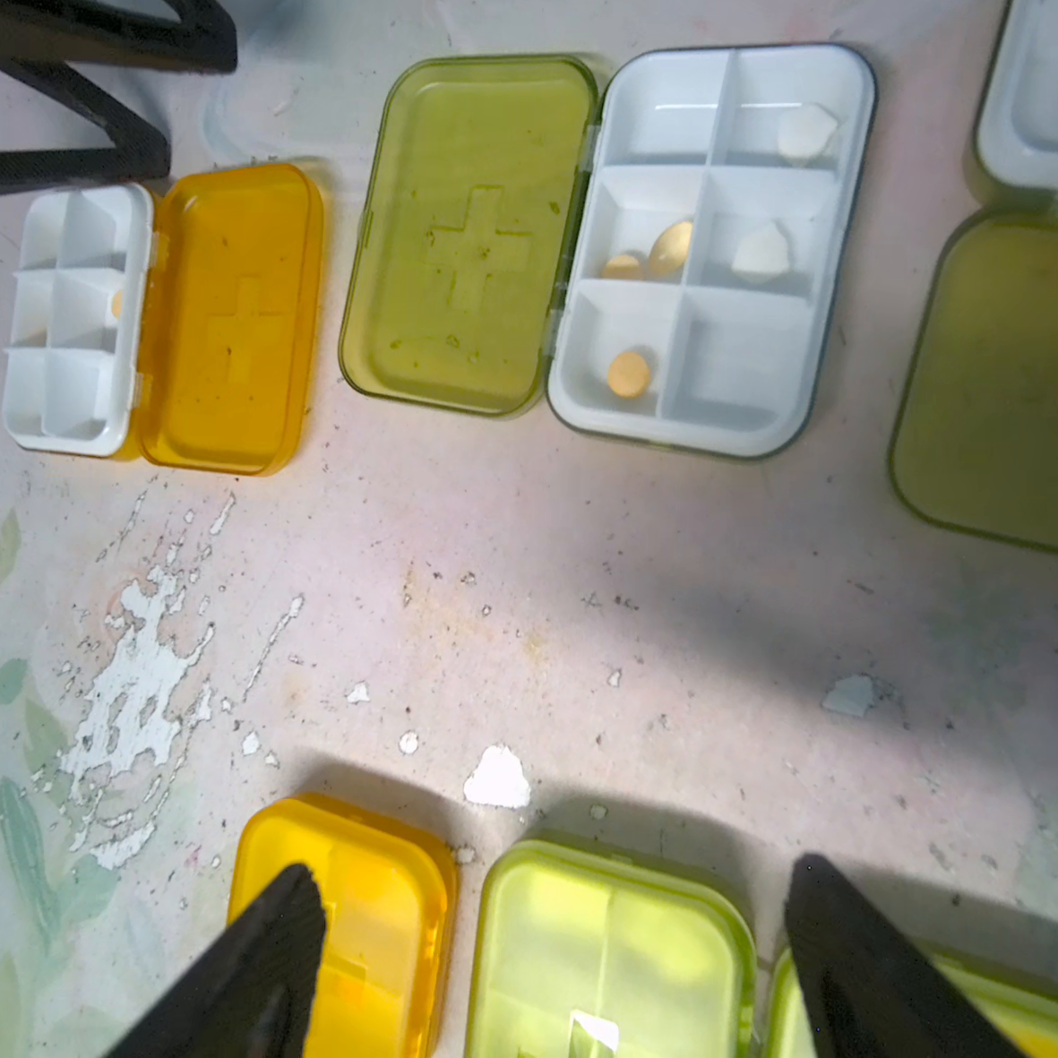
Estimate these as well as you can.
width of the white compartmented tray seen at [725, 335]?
66 millimetres, roughly.
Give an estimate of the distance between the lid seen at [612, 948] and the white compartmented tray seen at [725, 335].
Estimated: 147 millimetres.
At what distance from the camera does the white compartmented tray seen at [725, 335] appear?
It's roughly 155 millimetres from the lens.
